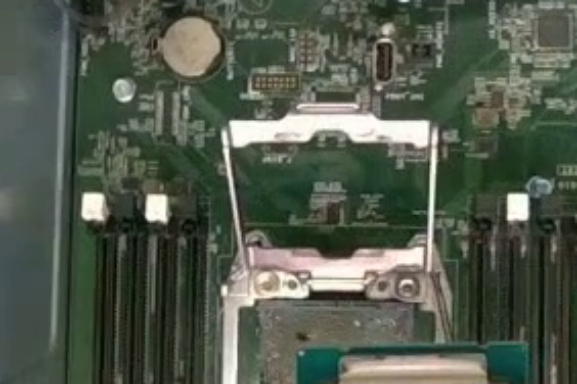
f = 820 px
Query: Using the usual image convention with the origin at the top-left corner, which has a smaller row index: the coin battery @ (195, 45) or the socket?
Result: the coin battery
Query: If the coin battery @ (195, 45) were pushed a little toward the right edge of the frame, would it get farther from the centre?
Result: no
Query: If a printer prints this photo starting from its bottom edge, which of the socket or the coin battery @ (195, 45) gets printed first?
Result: the socket
